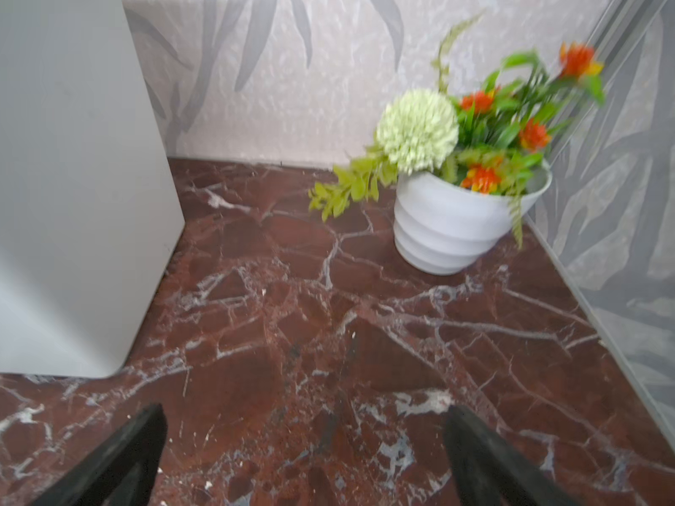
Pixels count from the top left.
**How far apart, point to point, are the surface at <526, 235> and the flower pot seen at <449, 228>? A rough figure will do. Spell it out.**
nineteen centimetres

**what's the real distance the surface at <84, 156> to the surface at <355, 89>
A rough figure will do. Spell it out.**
thirty-seven centimetres

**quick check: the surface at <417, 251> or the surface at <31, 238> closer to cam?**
the surface at <31, 238>

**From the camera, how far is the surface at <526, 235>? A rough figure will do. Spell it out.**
forty-one centimetres

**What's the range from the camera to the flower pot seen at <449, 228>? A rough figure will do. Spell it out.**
twenty-eight centimetres

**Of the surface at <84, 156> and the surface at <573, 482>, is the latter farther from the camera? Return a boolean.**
true

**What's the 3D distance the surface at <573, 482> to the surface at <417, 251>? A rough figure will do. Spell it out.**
twenty centimetres

